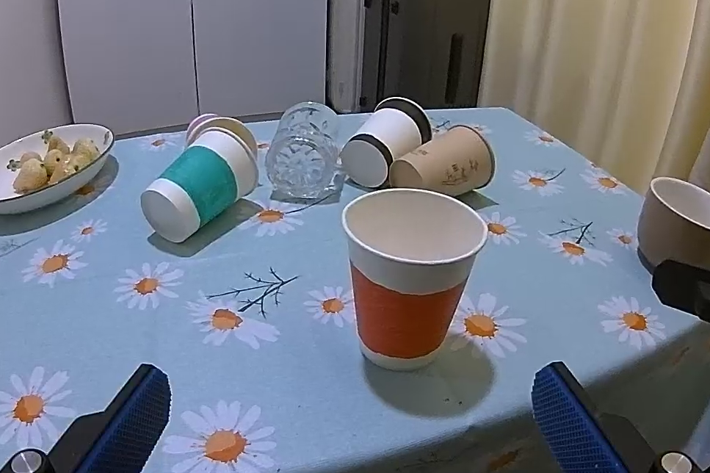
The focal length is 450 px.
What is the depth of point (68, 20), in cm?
122.7
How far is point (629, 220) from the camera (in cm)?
43.4
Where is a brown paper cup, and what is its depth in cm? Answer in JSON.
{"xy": [455, 164], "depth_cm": 40.7}
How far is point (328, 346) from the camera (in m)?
0.28
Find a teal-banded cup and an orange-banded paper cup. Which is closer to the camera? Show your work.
Teal-banded cup: at (214, 171), depth ≈ 36.3 cm
Orange-banded paper cup: at (415, 244), depth ≈ 26.9 cm
Comparison: 26.9 < 36.3
Answer: orange-banded paper cup
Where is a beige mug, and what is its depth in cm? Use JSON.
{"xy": [680, 224], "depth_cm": 31.2}
